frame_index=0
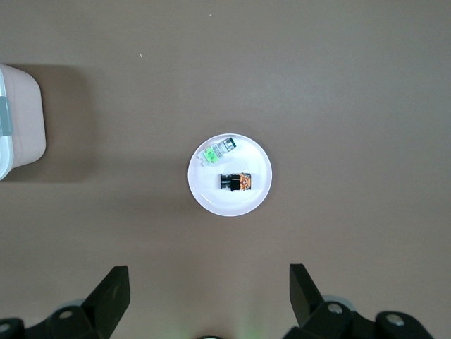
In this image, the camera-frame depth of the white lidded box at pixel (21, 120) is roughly 20.1 inches.
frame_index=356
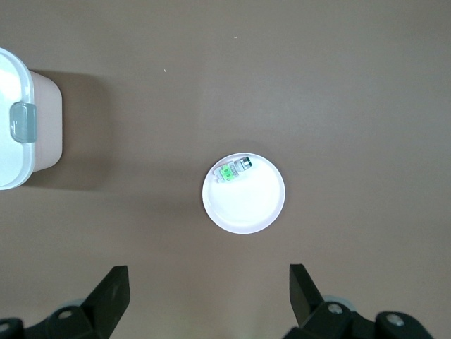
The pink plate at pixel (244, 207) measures 7.3 inches across.
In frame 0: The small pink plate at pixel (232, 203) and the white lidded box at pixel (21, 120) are 17.8 inches apart.
